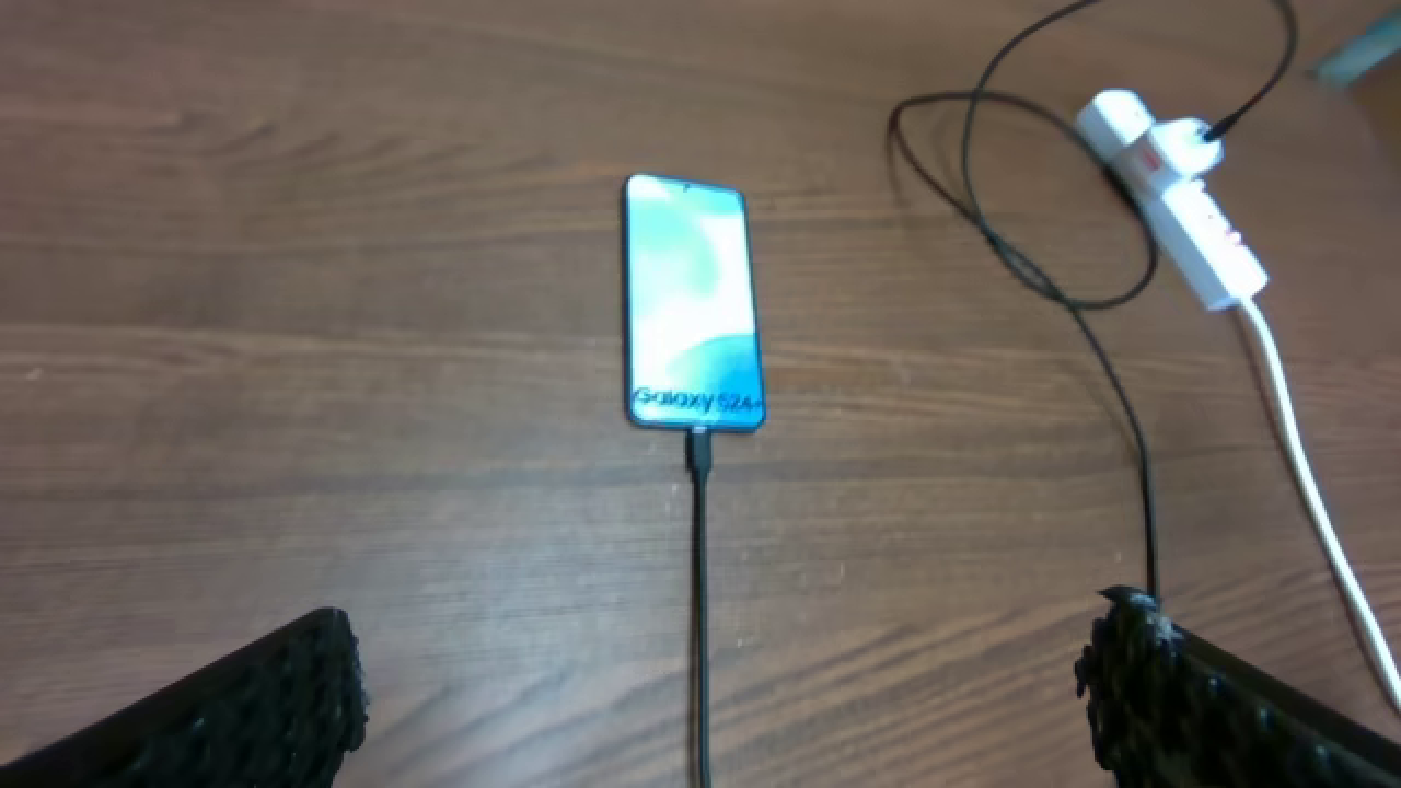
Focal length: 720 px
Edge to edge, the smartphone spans 7 centimeters.
